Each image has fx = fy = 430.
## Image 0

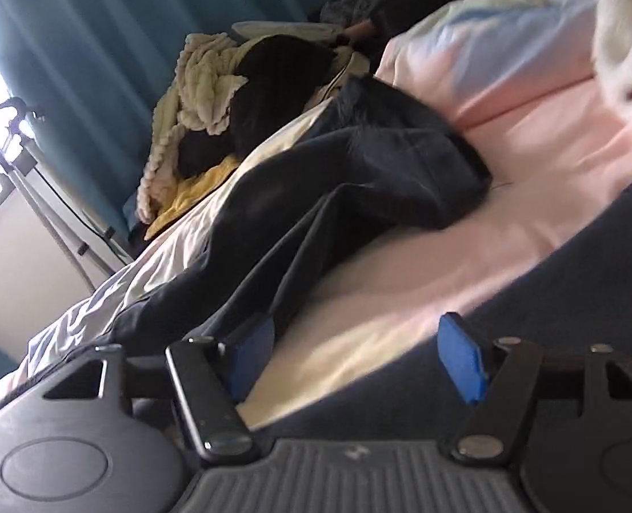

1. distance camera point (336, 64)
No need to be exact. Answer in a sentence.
Seen from the camera, point (336, 64) lies at a depth of 108 centimeters.
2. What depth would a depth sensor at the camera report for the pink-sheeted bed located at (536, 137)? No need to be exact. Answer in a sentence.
The photo places the pink-sheeted bed located at (536, 137) at a depth of 27 centimeters.
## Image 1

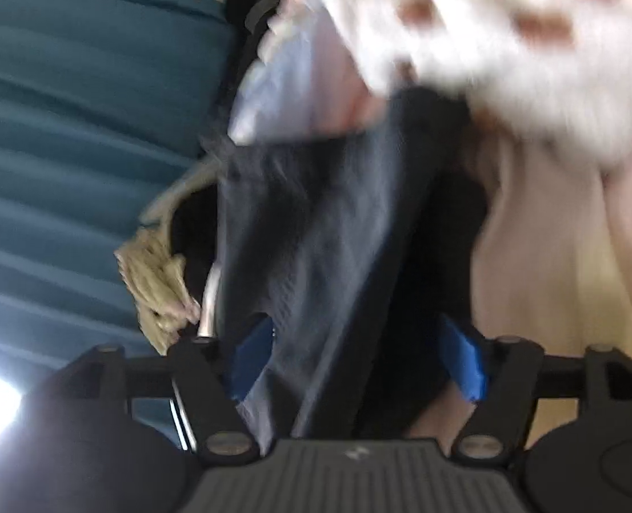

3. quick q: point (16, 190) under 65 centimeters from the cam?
no
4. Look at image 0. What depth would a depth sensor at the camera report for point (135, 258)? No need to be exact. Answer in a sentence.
Point (135, 258) lies at roughly 126 centimeters from the camera.
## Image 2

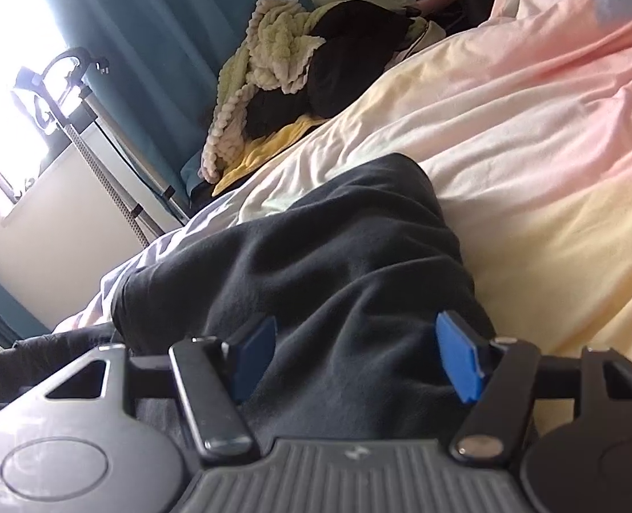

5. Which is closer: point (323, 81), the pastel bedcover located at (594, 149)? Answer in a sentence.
Of point (323, 81) and the pastel bedcover located at (594, 149), the camera is closer to the pastel bedcover located at (594, 149).
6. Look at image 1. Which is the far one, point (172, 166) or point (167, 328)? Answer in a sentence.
Of the two, point (172, 166) and point (167, 328), the farther is point (172, 166).
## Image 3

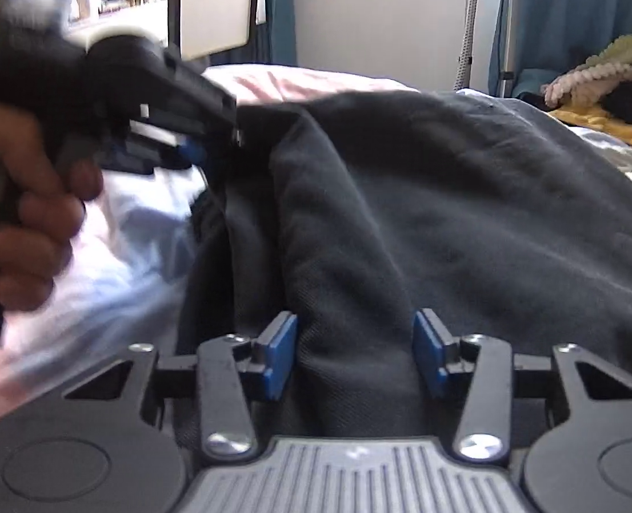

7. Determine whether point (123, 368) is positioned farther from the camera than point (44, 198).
no
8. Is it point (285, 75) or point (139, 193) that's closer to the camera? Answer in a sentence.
Weighing point (285, 75) against point (139, 193) for camera distance, the nearer is point (139, 193).
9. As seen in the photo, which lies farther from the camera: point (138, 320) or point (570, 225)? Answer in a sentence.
Between point (138, 320) and point (570, 225), the object deeper in the scene is point (138, 320).
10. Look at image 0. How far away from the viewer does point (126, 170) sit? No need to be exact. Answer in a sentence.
Point (126, 170) sits 140 centimeters from the camera.
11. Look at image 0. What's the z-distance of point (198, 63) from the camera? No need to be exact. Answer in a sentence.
The range from the camera to point (198, 63) is 112 centimeters.
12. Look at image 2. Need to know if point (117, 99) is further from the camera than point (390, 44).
yes
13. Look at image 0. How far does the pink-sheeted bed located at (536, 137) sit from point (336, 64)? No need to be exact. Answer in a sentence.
The direct distance between point (336, 64) and the pink-sheeted bed located at (536, 137) works out to 92 centimeters.
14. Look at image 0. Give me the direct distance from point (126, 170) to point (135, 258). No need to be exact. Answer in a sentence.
Point (126, 170) and point (135, 258) are 36 centimeters apart.
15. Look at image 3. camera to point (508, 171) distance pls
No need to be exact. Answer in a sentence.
Looking through the camera, point (508, 171) is about 20 centimeters away.
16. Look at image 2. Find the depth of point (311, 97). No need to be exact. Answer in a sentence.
The z-distance from the camera to point (311, 97) is 102 centimeters.
